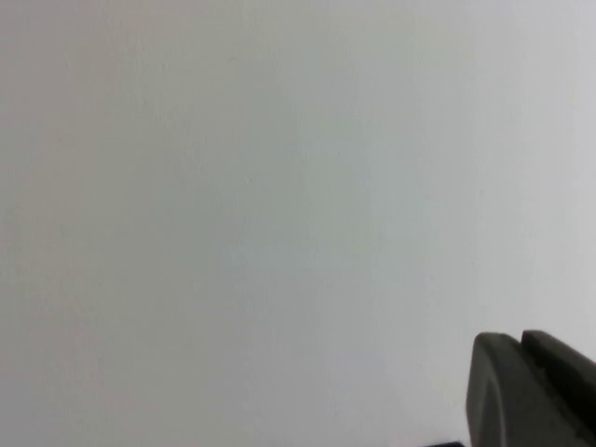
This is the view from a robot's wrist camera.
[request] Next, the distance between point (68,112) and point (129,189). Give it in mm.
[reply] 73 millimeters.
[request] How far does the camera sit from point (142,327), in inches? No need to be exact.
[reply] 19 inches.
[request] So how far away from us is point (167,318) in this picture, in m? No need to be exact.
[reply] 0.49 meters.
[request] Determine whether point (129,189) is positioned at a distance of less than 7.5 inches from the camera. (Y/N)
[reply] N.
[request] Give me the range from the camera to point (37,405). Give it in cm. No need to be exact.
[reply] 48 centimeters.
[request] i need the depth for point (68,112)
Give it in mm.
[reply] 435 millimeters.
